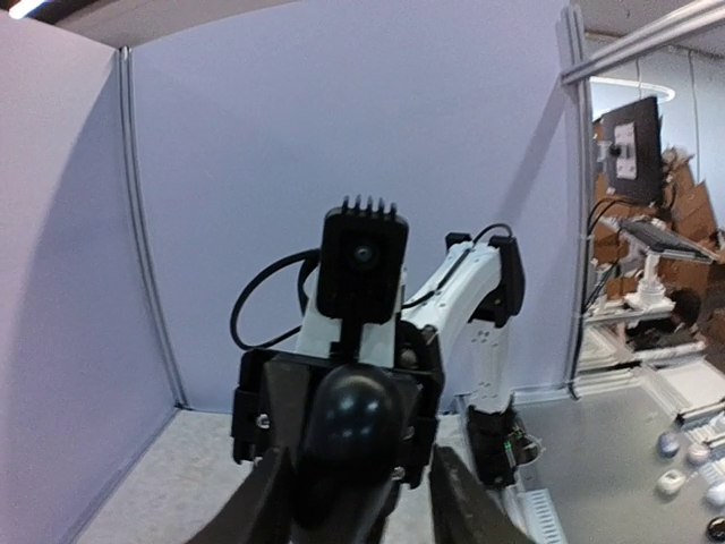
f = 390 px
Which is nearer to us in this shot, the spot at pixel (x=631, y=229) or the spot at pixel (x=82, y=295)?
The spot at pixel (x=82, y=295).
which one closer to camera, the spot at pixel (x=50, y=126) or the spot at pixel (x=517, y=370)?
The spot at pixel (x=50, y=126).
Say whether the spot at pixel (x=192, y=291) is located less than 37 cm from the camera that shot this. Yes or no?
No.
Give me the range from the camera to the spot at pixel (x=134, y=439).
73.7 cm.
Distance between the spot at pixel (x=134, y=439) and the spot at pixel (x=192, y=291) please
39.0 cm.
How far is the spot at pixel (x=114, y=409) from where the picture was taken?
69.6 cm.
